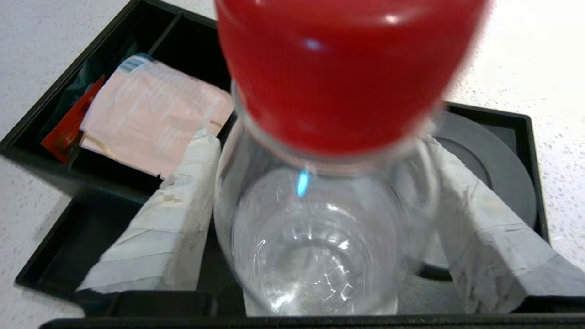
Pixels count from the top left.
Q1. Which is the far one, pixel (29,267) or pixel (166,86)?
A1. pixel (29,267)

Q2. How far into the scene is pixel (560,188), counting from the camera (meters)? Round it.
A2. approximately 0.24 m

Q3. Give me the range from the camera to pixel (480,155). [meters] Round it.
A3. approximately 0.23 m

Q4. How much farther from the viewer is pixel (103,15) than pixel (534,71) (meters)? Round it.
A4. approximately 0.07 m

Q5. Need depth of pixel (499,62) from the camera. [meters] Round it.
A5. approximately 0.31 m

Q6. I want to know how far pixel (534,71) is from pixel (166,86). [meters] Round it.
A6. approximately 0.36 m

